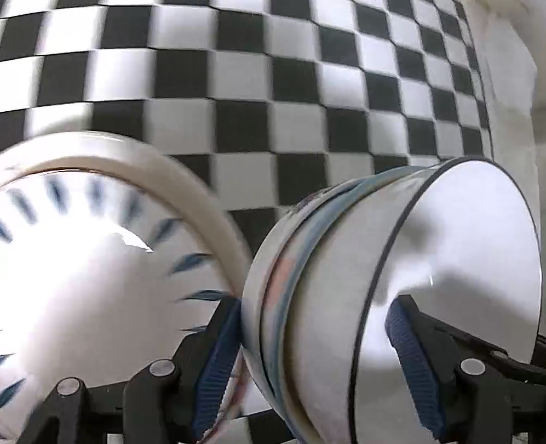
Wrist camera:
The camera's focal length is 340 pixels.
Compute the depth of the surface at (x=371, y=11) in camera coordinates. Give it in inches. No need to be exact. roughly 11 inches
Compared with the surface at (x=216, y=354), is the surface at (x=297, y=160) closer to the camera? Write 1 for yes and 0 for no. 0
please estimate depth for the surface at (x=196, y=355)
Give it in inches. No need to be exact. roughly 3 inches
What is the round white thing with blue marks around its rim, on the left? A plate
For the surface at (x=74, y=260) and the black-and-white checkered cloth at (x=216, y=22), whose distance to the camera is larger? the black-and-white checkered cloth at (x=216, y=22)
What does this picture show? A gripper holds several plates on edge next to another plate lying on a checkered surface.
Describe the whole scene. A gripper with dark fingers is holding a tilted stack of plates on the right, above a surface with a black-and-white checkered pattern. On the left, a white plate with blue marks around its rim lies on the same surface. The held stack has a white plate with a dark edge on one side.
